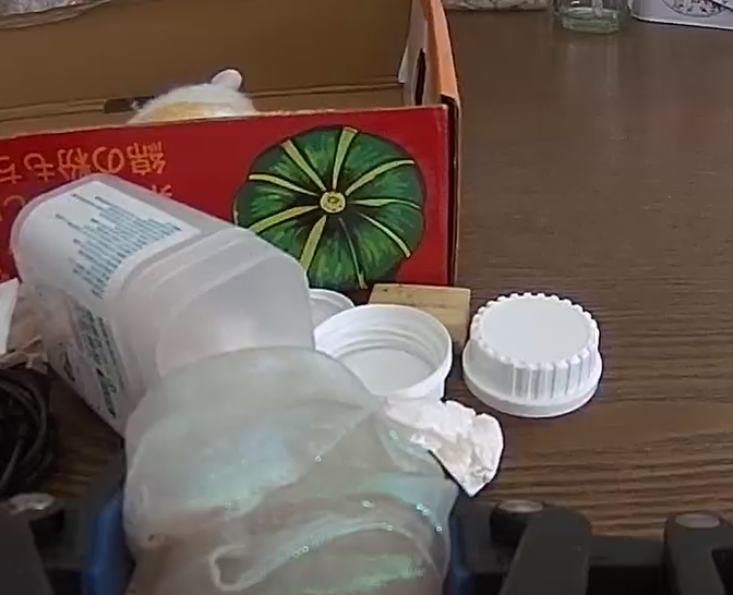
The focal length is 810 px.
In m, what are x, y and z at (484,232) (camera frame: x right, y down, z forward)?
(0.046, -0.025, 0.312)

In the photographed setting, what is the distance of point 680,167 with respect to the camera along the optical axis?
35.6 cm

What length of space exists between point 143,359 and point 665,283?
196 mm

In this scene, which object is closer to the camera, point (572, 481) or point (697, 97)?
point (572, 481)

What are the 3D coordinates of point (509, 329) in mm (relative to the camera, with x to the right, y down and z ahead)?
(41, 9, 229)

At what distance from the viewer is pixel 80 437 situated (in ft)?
0.723

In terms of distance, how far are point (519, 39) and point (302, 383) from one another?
475 mm

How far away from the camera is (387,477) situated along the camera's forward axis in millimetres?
111

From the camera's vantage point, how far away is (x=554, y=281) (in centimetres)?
28.1

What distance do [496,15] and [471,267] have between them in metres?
0.382

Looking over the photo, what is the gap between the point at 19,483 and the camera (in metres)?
0.198

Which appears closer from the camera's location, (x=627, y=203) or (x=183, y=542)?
(x=183, y=542)

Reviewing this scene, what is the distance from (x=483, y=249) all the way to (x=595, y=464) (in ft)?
0.382

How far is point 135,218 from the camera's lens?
0.186 m

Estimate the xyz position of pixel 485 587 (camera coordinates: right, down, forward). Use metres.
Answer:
(0.015, 0.036, 0.095)

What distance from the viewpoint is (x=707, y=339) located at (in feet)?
0.810

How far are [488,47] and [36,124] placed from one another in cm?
29.8

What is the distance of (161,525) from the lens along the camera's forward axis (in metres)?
0.105

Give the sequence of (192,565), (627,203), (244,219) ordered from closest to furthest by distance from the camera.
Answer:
(192,565)
(244,219)
(627,203)

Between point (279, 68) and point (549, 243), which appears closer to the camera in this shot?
point (549, 243)

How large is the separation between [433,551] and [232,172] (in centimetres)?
15.9

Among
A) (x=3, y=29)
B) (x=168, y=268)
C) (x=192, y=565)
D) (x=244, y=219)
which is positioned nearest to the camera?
(x=192, y=565)

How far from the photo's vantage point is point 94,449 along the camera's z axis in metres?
0.217
